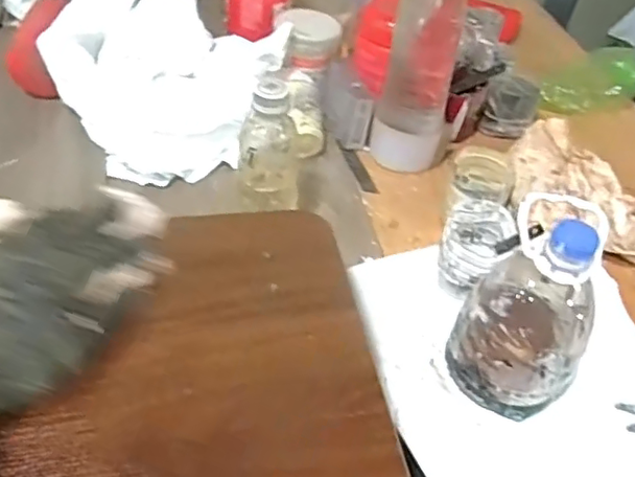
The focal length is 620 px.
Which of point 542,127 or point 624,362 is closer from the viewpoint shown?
point 624,362

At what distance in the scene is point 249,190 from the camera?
1.870 feet

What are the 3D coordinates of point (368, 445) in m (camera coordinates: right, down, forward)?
(0.029, 0.119, 0.355)

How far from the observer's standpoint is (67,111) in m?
0.73

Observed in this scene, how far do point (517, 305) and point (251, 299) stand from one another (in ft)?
0.63

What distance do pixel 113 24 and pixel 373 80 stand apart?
0.992 feet

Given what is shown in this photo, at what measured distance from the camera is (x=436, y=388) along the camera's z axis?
20.36 inches

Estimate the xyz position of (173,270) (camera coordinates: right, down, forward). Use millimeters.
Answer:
(-99, 22, 431)

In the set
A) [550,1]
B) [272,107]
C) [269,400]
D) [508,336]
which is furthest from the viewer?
[550,1]

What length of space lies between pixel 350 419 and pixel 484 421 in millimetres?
181

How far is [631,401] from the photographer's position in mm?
515

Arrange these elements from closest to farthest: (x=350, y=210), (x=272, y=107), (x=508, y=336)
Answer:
(x=508, y=336)
(x=272, y=107)
(x=350, y=210)

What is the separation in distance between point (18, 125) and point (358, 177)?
391 millimetres

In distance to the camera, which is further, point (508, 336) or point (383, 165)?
point (383, 165)

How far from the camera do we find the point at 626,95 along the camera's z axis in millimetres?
826

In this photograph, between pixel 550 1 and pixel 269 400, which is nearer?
pixel 269 400

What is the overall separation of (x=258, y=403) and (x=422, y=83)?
1.300 ft

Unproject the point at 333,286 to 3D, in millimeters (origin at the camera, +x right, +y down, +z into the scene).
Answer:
(12, 34, 446)

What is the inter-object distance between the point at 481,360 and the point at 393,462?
0.15 m

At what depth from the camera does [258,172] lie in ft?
1.85

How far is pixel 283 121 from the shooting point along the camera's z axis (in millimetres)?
529

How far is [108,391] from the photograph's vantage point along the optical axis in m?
0.37

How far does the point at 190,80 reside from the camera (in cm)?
70.4
